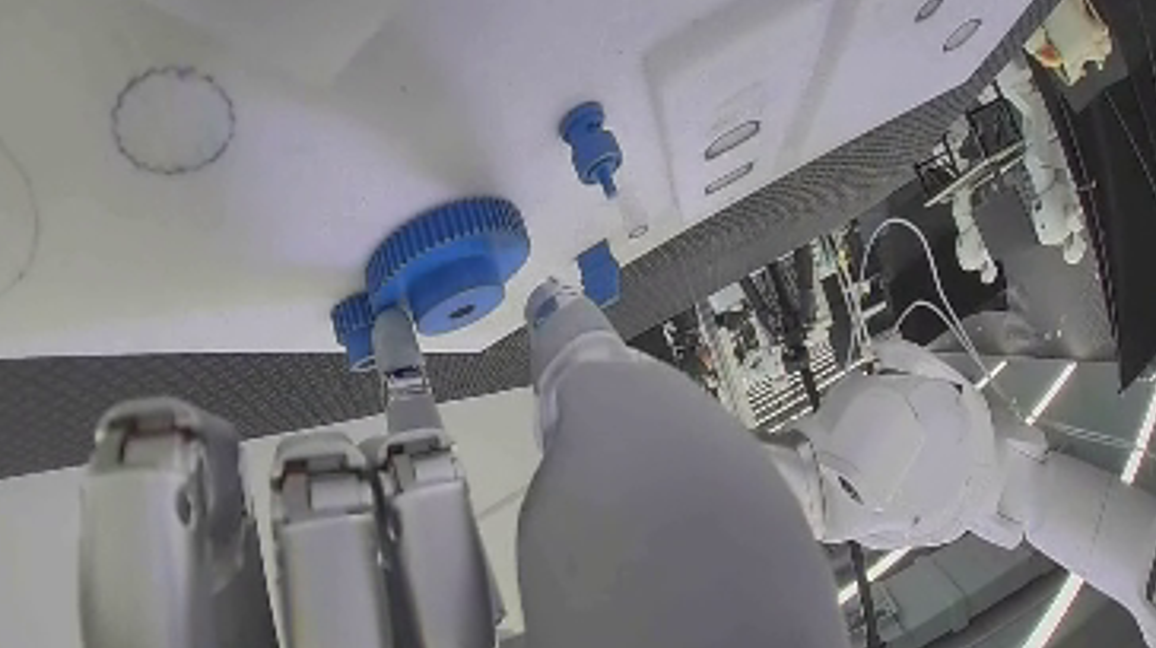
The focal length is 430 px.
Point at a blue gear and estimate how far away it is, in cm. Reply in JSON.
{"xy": [452, 262], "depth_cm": 13.5}
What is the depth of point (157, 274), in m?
0.09
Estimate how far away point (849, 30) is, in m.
0.10
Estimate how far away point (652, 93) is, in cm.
11.1
